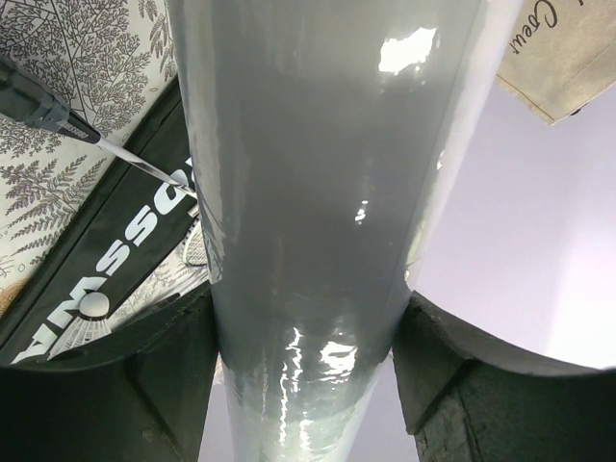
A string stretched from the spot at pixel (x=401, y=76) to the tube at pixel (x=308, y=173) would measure 2.4 cm.
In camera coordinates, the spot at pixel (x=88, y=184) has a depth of 28.1 cm.
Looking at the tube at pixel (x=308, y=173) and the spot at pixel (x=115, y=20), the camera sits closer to the tube at pixel (x=308, y=173).
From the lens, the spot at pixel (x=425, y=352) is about 9.6 cm away.
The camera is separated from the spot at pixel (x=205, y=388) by 11.9 cm.
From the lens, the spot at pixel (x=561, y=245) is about 61.6 cm away.
